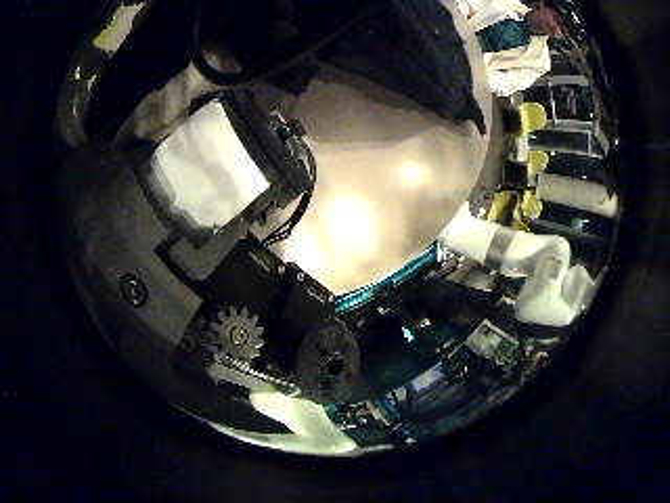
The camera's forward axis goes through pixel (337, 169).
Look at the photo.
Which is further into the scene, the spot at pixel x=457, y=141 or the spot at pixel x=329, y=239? the spot at pixel x=457, y=141
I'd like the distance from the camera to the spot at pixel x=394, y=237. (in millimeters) 199 millimeters
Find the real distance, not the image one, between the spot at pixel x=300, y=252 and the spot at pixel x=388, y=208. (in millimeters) 117 millimeters
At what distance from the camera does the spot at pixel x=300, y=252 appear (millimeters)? 161 millimeters
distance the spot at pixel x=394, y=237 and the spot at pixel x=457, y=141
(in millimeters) 191 millimeters
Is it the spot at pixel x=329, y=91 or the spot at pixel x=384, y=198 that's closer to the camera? the spot at pixel x=329, y=91
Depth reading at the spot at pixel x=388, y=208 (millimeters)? 191 millimeters
